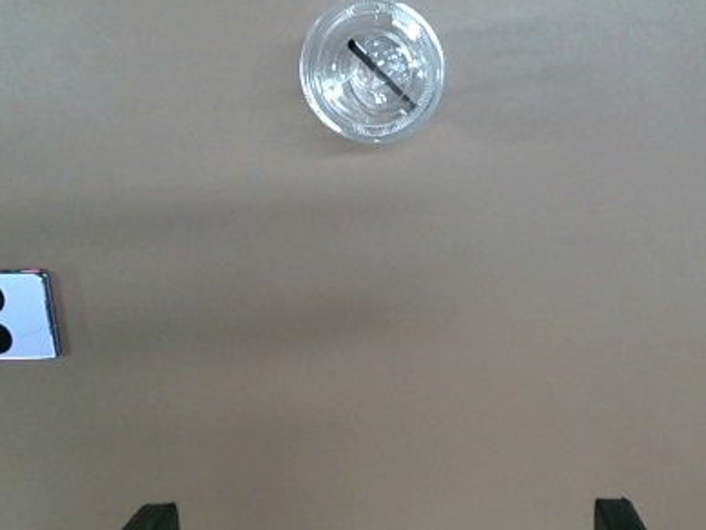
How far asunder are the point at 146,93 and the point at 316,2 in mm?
171

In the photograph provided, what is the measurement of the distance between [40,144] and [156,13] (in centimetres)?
16.1

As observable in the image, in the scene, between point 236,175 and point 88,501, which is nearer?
point 236,175

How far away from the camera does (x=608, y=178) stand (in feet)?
1.993

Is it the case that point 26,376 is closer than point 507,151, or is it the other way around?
point 507,151

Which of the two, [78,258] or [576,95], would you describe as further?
[78,258]

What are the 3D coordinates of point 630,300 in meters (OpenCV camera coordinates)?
(0.259, 0.033, 0.632)

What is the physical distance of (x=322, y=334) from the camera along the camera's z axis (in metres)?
0.678

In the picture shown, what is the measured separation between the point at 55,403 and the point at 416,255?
0.390m

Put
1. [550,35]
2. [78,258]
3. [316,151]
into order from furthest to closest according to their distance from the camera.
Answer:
[78,258]
[316,151]
[550,35]

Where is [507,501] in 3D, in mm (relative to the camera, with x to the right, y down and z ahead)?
(156, 240, 698)

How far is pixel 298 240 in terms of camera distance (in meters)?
0.657

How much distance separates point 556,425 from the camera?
2.205 feet

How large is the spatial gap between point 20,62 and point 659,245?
0.594m

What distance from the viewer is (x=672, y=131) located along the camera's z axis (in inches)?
23.23

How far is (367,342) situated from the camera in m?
0.674

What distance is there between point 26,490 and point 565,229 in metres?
0.604

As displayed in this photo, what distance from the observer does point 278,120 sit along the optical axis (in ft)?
2.073

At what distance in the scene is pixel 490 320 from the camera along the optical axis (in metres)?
0.653

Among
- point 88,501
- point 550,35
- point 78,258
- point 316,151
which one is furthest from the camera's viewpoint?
point 88,501

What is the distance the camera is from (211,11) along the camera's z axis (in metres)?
0.616

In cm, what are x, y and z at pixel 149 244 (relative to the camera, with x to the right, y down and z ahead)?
(-18.6, -2.0, 67.6)

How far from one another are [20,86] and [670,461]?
27.68 inches
